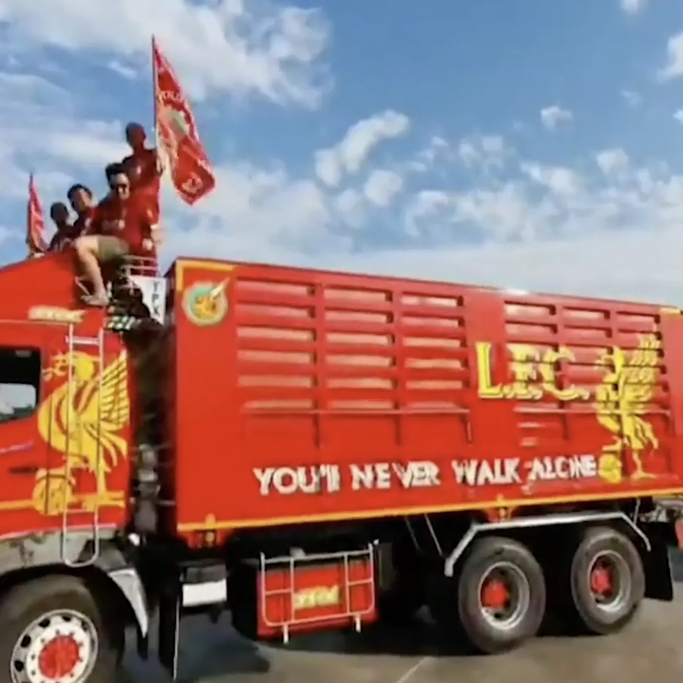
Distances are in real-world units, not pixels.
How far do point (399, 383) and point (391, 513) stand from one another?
3.38 feet

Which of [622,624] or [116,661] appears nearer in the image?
[116,661]

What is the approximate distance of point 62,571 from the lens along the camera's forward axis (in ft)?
18.2

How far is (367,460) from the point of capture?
656 cm

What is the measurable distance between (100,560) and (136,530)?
14.1 inches

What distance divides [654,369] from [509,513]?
2301 millimetres

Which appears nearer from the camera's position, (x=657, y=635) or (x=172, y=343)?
(x=172, y=343)

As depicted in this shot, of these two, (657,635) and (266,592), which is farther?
(657,635)

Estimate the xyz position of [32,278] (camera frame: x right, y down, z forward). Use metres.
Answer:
(-2.11, -0.43, 5.74)

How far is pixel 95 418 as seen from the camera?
5762 mm

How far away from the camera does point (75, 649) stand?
539 centimetres

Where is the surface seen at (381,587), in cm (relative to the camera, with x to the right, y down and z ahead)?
(33, 206, 704)

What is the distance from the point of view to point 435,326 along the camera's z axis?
7055mm

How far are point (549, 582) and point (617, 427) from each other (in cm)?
159

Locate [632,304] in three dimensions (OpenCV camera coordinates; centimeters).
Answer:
(289, -37, 835)

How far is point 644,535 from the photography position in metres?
8.14

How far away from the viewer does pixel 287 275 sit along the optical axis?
642cm

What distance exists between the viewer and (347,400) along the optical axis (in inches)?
257

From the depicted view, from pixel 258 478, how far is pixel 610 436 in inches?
143

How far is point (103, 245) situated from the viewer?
6094mm

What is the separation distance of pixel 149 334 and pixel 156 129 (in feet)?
5.94
